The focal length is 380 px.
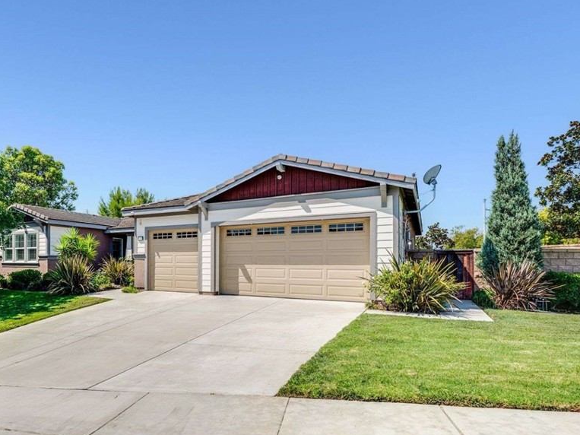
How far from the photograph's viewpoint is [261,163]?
12.7 meters

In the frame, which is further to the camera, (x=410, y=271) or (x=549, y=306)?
(x=549, y=306)

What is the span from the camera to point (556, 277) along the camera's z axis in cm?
1260

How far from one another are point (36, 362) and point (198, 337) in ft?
9.76

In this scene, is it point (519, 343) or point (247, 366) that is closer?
point (247, 366)

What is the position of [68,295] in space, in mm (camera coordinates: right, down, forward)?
(-8461, 2983, 13729)

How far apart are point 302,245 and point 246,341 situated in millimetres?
5573

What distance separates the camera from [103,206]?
107 ft

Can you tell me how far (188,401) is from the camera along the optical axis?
14.8 ft

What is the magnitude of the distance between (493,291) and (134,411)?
11550mm

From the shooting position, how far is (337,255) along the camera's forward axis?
1207cm

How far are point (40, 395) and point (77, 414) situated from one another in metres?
1.21

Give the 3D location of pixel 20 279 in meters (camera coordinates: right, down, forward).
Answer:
(-11.90, 2.74, 15.60)

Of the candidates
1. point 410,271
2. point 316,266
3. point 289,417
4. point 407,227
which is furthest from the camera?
point 407,227

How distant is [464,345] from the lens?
265 inches

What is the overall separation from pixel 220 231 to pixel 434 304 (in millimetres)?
7357

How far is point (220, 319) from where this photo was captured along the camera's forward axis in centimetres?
945

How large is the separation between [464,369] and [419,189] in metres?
8.59

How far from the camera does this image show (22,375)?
5.86 meters

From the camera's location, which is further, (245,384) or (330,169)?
(330,169)

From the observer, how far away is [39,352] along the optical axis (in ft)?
23.5

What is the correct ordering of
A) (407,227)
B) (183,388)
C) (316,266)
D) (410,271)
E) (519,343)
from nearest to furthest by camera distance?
(183,388), (519,343), (410,271), (316,266), (407,227)

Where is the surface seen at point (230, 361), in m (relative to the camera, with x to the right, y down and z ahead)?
(-0.97, 2.31, 6.07)
